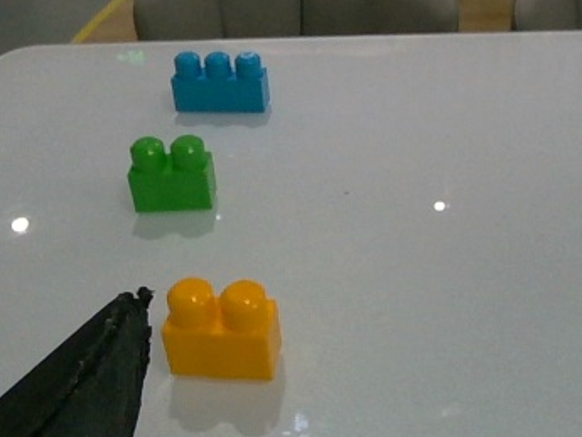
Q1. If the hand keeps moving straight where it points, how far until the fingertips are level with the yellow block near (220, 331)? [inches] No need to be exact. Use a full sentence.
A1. In the pointing direction, the distance still to close between the jaws and the yellow block near (220, 331) is 8 inches.

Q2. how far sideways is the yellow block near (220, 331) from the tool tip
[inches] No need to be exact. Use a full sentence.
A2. The TCP must translate sideways to align with the yellow block near (220, 331), by 3 inches left.

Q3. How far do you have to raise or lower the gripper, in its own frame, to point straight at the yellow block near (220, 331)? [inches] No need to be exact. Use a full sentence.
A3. In the gripper frame, the vertical correction needed to align with the yellow block near (220, 331) is 9 inches down.

